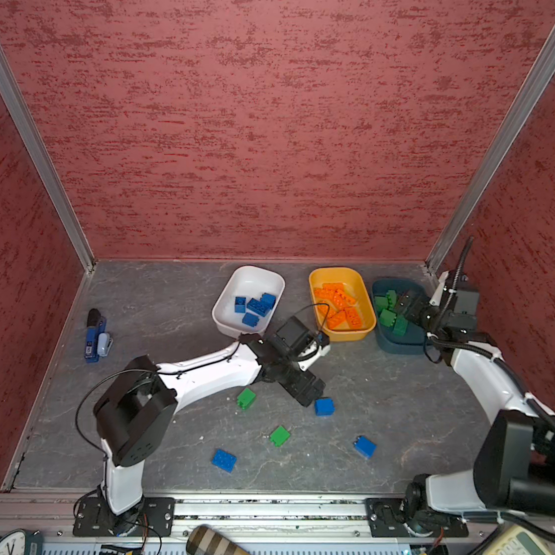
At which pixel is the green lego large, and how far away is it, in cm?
(246, 397), 90.4 cm
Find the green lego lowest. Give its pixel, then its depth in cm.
(280, 435), 85.9 cm
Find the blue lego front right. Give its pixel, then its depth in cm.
(365, 446), 85.6 cm
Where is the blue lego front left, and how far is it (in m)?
(224, 460), 0.813 m
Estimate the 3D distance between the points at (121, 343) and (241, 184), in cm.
57.0
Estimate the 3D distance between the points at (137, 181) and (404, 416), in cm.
95.7
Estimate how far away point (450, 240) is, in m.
1.171
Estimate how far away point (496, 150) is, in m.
0.938
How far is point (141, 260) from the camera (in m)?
1.260
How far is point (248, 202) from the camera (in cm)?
108.1
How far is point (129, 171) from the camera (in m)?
1.010
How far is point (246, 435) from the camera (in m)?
0.869
